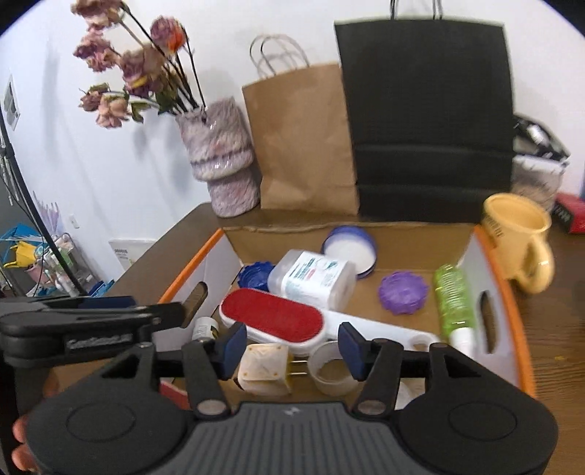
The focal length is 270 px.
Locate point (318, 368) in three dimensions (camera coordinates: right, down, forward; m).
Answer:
(0.022, 0.096, 0.236)

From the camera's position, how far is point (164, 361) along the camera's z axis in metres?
0.08

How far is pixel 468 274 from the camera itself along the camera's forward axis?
25.9 centimetres

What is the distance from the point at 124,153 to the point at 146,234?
0.34m

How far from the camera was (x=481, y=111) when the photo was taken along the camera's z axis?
0.26 m

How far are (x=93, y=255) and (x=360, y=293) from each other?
5.430 ft

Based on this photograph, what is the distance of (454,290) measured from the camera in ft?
0.80

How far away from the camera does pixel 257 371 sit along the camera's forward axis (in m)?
0.22

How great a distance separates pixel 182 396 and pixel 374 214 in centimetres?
38.4

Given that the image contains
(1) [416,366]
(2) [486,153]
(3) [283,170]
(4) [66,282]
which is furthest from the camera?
(4) [66,282]

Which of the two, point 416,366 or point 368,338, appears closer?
point 416,366

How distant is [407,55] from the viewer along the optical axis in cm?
26.0

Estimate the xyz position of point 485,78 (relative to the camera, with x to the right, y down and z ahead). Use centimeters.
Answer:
(25.3, -24.5, 22.7)

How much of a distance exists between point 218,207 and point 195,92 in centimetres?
28.3

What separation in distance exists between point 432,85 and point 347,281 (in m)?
0.29

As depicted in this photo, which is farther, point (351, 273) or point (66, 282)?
point (66, 282)

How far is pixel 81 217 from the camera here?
3.601 feet

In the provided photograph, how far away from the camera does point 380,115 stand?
33.2cm

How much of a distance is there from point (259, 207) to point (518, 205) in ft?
1.59

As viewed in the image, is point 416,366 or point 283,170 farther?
point 283,170

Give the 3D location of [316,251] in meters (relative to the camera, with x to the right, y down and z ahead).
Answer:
(0.029, -0.015, 0.341)

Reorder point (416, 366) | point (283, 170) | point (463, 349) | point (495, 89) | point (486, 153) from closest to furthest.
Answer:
point (416, 366), point (463, 349), point (495, 89), point (486, 153), point (283, 170)

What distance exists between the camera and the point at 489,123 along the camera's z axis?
0.866 ft
